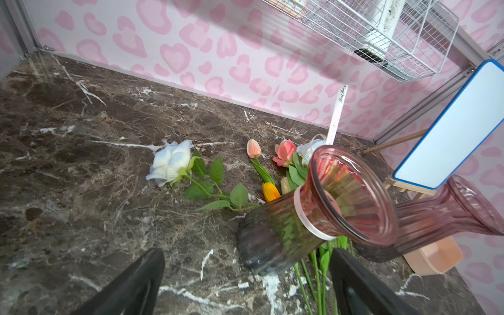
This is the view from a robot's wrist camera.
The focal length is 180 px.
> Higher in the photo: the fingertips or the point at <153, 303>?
the fingertips
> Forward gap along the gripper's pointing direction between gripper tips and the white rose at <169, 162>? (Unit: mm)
194 millimetres
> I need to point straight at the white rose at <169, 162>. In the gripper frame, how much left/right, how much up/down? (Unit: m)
left by 0.126 metres / down by 0.051 metres
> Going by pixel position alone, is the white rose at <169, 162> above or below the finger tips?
above
